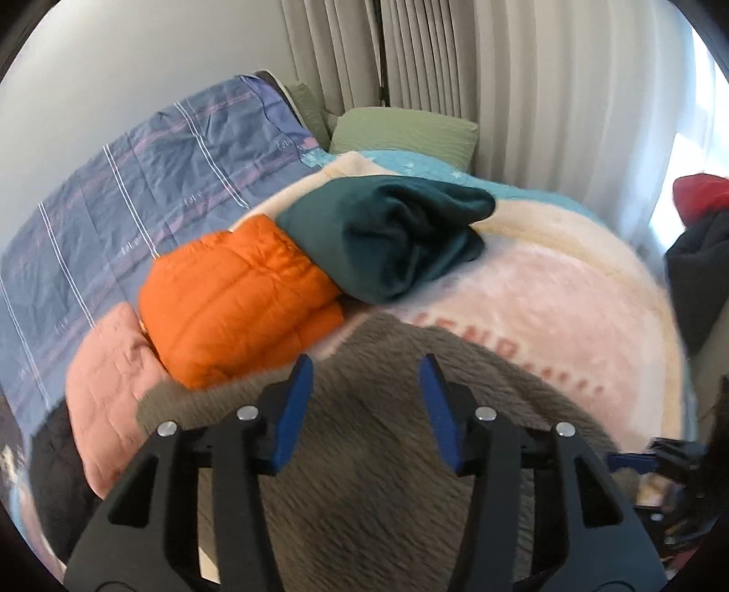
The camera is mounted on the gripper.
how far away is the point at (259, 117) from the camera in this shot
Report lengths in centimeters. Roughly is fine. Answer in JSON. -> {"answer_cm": 82}
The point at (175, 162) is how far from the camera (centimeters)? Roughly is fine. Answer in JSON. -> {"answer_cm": 68}
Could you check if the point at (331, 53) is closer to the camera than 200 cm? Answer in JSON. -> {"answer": true}
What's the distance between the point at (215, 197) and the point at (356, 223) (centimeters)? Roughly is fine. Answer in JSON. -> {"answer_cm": 70}
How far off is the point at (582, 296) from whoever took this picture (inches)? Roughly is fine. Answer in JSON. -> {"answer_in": 11}
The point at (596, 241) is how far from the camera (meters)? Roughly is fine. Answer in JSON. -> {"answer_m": 0.34}
